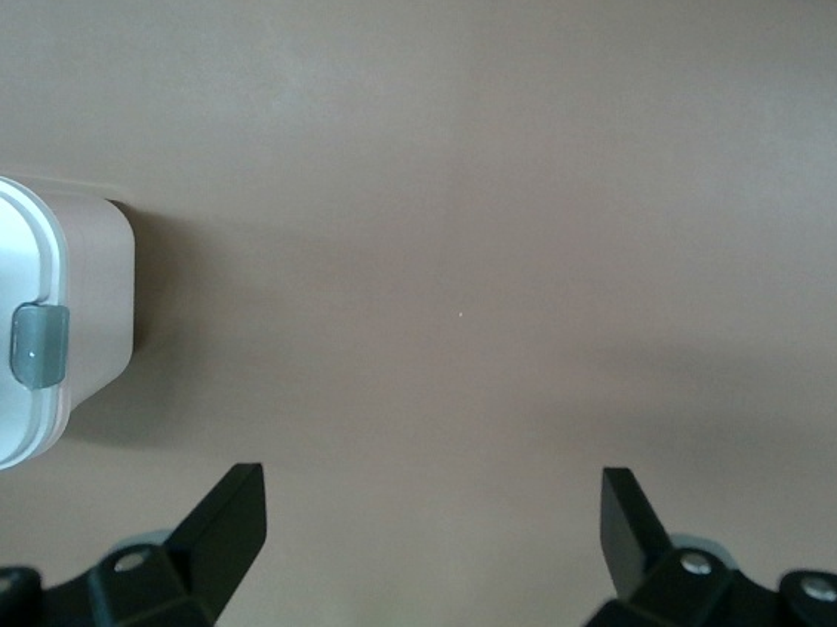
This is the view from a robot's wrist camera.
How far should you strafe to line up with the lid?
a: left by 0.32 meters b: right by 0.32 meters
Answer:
a
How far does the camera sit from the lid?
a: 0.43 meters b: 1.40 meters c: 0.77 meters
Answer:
a
